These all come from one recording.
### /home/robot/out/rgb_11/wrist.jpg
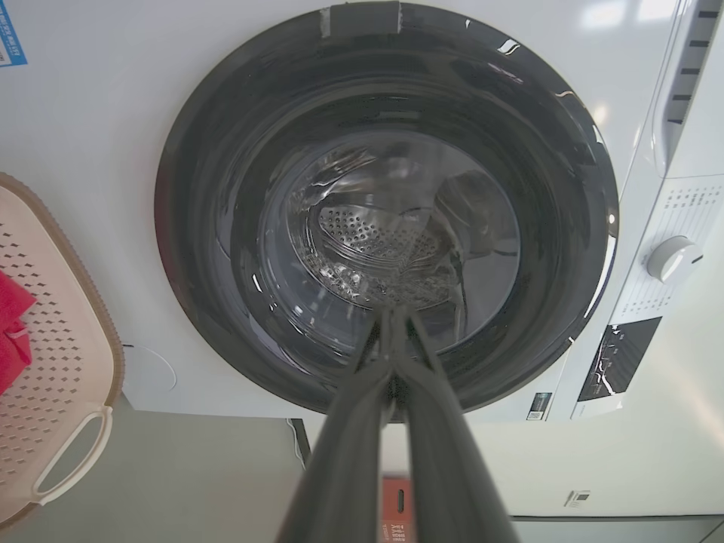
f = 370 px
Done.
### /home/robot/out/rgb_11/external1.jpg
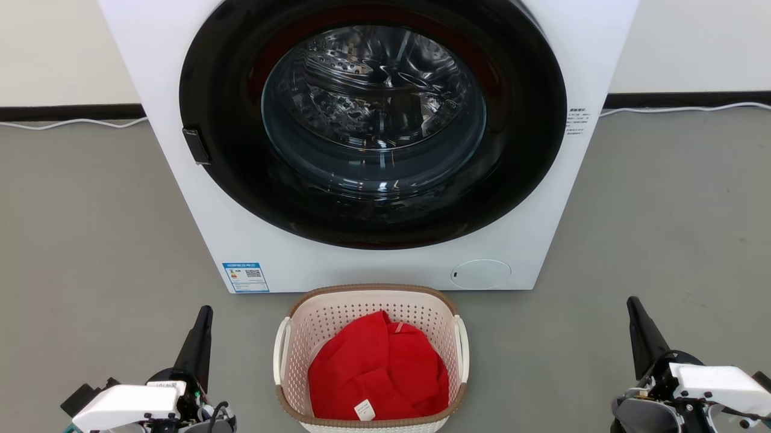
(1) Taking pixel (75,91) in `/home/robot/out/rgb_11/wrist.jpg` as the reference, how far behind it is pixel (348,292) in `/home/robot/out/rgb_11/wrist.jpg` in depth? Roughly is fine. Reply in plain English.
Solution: The camera's distance to pixel (348,292) in `/home/robot/out/rgb_11/wrist.jpg` is greater than its distance to pixel (75,91) in `/home/robot/out/rgb_11/wrist.jpg` by 126 mm.
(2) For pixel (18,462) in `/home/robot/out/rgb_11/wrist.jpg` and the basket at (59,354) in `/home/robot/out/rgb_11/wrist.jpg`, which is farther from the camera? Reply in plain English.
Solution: Comparing the basket at (59,354) in `/home/robot/out/rgb_11/wrist.jpg` and pixel (18,462) in `/home/robot/out/rgb_11/wrist.jpg`, the more distant object is the basket at (59,354) in `/home/robot/out/rgb_11/wrist.jpg`.
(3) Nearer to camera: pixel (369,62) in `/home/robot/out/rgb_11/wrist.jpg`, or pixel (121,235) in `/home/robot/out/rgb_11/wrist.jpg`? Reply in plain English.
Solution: Pixel (369,62) in `/home/robot/out/rgb_11/wrist.jpg` and pixel (121,235) in `/home/robot/out/rgb_11/wrist.jpg` differ in depth, and the closer of them is pixel (369,62) in `/home/robot/out/rgb_11/wrist.jpg`.
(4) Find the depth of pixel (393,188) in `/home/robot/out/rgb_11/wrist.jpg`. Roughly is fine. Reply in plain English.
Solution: Pixel (393,188) in `/home/robot/out/rgb_11/wrist.jpg` appears at a camera distance of 384 mm.
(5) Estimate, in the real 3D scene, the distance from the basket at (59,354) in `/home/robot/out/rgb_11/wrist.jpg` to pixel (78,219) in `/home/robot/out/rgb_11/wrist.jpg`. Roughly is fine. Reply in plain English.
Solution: The distance separating the basket at (59,354) in `/home/robot/out/rgb_11/wrist.jpg` and pixel (78,219) in `/home/robot/out/rgb_11/wrist.jpg` is roughly 146 mm.
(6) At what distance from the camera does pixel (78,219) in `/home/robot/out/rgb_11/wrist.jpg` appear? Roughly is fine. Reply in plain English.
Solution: Pixel (78,219) in `/home/robot/out/rgb_11/wrist.jpg` is at a depth of 414 mm.
